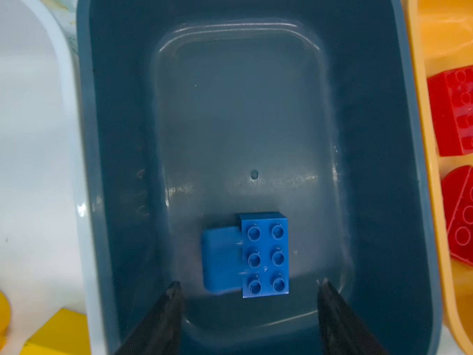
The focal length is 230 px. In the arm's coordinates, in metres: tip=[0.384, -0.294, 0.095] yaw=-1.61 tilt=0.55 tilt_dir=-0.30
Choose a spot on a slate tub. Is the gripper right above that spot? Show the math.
Slate tub: at (116, 146)
Where the gripper would land: (230, 248)
Offset right in the image ~ -0.060 m
Offset up in the image ~ 0.058 m
Image right, in the arm's axes = (cos(yaw), sin(yaw)) = (cos(-1.61), sin(-1.61)) = (-0.039, -0.999)
Image up, in the arm's axes = (-sin(yaw), cos(yaw)) = (0.999, -0.039)
Move = offset right * image right + offset up * image up = -0.060 * (-0.039, -0.999) + 0.058 * (0.999, -0.039) = (0.060, 0.058) m
Goal = tip + move = (0.384, -0.294) + (0.060, 0.058) = (0.444, -0.236) m
Length of the move = sqrt(0.060**2 + 0.058**2) = 0.083 m
Lined up (within 0.02 m)? 0.083 >= 0.02, so no
